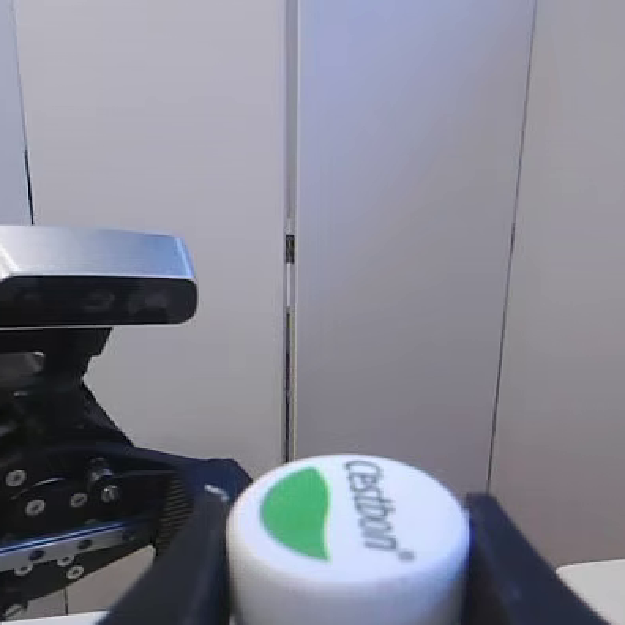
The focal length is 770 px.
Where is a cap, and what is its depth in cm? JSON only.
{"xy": [348, 545], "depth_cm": 9.8}
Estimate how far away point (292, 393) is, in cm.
143.7
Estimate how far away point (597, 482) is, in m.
1.642
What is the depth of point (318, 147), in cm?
130.7
